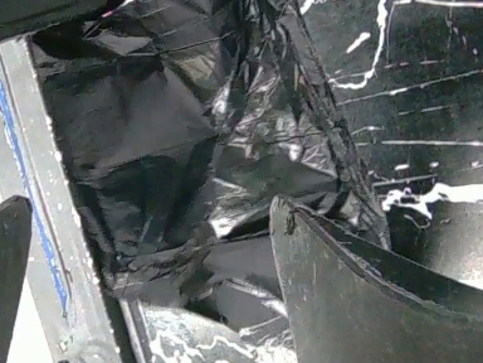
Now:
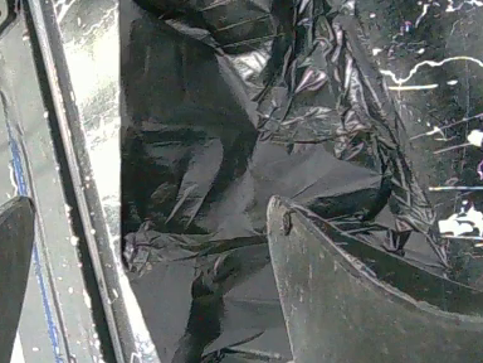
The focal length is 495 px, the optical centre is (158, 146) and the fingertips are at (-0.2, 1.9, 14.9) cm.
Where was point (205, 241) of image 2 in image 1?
[177, 255]
